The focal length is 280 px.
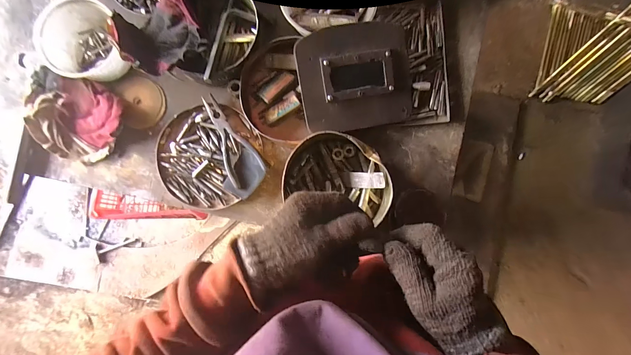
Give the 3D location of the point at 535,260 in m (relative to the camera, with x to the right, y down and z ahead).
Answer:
(0.957, 0.363, 1.211)

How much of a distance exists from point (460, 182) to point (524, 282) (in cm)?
54.1

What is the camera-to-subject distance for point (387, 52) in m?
0.50

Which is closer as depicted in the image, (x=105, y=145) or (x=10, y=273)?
(x=105, y=145)

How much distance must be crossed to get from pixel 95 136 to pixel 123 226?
839 mm

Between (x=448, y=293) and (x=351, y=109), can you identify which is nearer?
(x=448, y=293)

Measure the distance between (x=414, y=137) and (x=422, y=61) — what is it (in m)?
0.14

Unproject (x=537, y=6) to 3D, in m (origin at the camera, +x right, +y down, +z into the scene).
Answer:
(0.900, -0.692, 1.127)

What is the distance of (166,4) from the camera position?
0.49 metres

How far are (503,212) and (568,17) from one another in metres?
0.83

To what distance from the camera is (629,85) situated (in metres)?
1.08

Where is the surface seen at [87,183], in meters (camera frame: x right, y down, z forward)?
(-0.445, 0.013, 0.543)

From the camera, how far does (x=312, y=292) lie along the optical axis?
0.34m

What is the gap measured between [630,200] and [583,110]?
0.40 meters

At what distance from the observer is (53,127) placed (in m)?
0.52

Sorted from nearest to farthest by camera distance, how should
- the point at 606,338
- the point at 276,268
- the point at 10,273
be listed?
the point at 276,268 → the point at 10,273 → the point at 606,338

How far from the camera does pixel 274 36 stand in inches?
20.20

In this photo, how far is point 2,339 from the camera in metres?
1.14

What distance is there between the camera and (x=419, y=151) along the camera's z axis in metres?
0.55

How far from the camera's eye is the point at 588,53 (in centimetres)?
104.9

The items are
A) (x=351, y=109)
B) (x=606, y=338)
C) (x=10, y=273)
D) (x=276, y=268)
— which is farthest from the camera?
(x=606, y=338)

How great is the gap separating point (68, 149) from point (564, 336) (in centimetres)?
185.7

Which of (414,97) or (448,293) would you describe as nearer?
(448,293)
